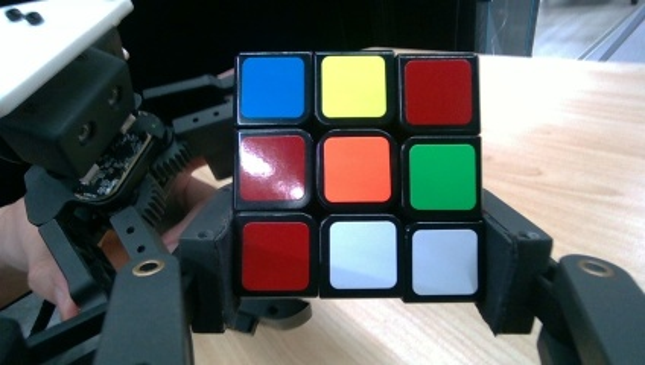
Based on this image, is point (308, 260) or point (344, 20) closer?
point (308, 260)

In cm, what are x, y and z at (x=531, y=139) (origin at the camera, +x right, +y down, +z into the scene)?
(19.8, -4.2, 30.8)

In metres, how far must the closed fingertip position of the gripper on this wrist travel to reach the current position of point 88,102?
0.103

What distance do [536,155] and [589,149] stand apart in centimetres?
4.1

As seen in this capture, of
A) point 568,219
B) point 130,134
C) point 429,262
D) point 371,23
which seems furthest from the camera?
point 371,23

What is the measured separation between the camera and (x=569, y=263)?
65 millimetres

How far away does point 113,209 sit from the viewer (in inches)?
5.62

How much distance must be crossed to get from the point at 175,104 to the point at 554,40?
8.837 feet

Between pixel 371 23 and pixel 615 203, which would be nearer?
pixel 615 203

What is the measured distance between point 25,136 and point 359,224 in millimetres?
120

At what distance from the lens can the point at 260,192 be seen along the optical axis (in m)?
0.082

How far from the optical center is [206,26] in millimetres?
933

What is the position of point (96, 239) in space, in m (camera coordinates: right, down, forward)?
(-0.101, 0.025, 0.148)

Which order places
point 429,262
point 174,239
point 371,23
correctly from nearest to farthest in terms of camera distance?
1. point 429,262
2. point 174,239
3. point 371,23

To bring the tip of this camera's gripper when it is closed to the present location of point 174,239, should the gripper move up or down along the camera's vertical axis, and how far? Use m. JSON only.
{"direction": "down", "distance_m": 0.021}

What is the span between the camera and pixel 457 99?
7.9cm

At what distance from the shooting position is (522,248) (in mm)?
68

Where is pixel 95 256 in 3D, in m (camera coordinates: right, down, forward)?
(-0.095, 0.031, 0.138)

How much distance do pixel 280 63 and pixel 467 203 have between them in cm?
5.7

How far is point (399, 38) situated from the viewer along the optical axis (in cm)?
145.0

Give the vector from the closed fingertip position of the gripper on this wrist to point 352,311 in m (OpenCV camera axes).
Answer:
(0.011, 0.073, 0.097)

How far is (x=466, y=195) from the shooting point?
78mm

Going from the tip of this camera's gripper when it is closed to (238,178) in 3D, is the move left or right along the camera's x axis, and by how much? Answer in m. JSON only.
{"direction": "left", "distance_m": 0.030}

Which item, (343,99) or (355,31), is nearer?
(343,99)

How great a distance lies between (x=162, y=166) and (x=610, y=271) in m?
0.163

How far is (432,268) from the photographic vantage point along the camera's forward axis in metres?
0.077

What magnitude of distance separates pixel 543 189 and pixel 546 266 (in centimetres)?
22.2
